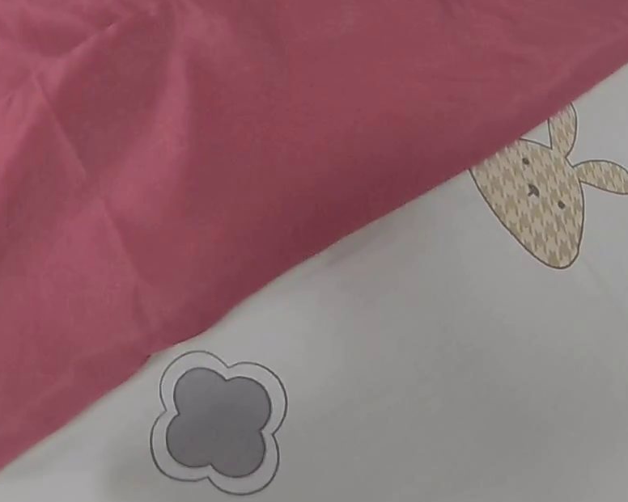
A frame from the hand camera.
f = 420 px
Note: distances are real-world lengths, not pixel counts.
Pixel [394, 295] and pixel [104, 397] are 4 inches apart.
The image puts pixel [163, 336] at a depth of 5 inches.
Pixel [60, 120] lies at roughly 6 inches from the camera.
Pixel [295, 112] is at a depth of 6 inches.
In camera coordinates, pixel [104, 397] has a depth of 5 inches.
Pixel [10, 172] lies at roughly 5 inches from the camera.
